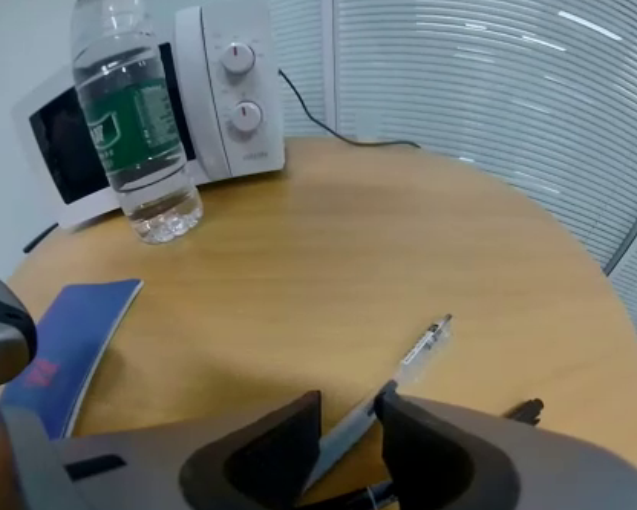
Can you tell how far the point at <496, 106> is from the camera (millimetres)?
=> It's roughly 437 mm from the lens.
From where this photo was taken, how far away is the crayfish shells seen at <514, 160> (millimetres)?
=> This photo doesn't show any crayfish shells.
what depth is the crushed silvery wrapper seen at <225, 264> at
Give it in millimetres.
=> No crushed silvery wrapper in view, so I can't say.
